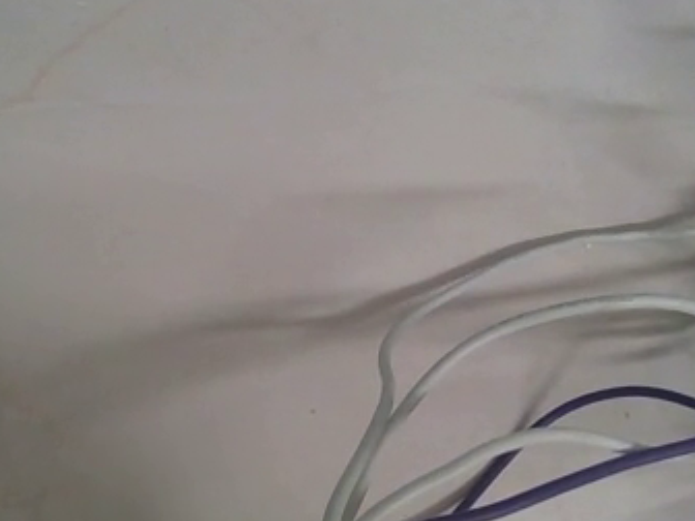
Quick check: how far is point [168, 195] from point [145, 472] (inches)? 1.6 inches
Find the distance between point [145, 472] and the camera. (in inches) 4.3 inches
What is the true 3D distance from point [607, 484] to point [414, 108] (inches)? 3.1 inches
Point [414, 108] — depth (inches)? 5.7 inches
Depth to point [209, 375], please. (in inches) 4.6 inches
How much more remote from the camera is point [607, 484] than point [168, 195] (inches)? 1.4 inches
Taking 11 inches as the threshold, is point [687, 503] beyond it from the camera? Return a boolean. false
Straight-line distance, point [209, 375] to point [590, 253] (inches)? 3.2 inches
